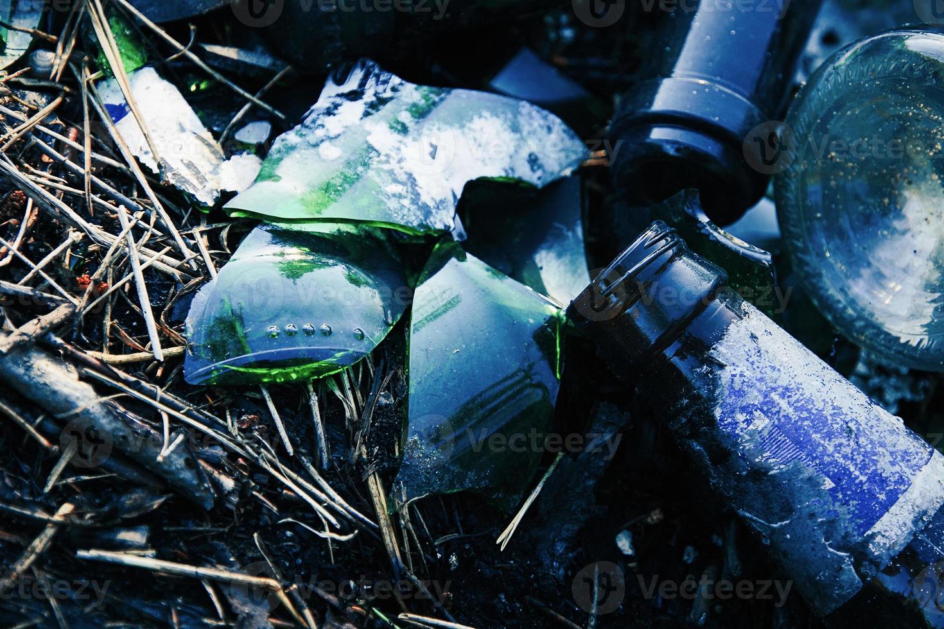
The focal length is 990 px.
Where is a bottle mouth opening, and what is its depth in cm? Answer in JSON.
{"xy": [638, 258], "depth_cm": 22.6}
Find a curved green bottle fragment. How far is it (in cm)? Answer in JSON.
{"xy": [404, 155], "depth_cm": 25.1}
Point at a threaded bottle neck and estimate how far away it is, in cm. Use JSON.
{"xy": [645, 298], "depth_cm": 22.5}
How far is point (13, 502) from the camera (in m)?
0.207
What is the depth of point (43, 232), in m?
0.232
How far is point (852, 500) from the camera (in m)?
0.219
